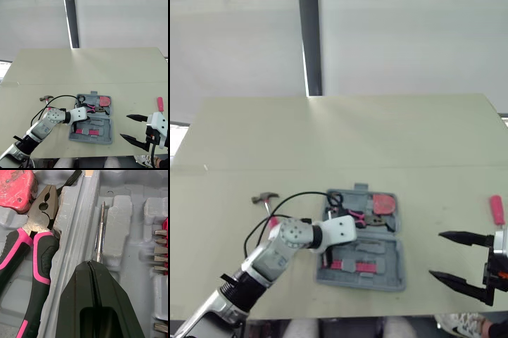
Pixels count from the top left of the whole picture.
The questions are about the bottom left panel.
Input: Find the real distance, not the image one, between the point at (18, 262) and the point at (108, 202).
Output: 10.0 cm.
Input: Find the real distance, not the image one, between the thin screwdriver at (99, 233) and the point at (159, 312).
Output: 7.1 cm.
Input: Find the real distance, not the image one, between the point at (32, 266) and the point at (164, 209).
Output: 12.3 cm.
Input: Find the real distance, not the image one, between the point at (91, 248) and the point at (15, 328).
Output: 8.5 cm.
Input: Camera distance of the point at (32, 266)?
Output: 12.1 cm.
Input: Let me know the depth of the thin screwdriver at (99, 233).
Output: 11.7 cm.
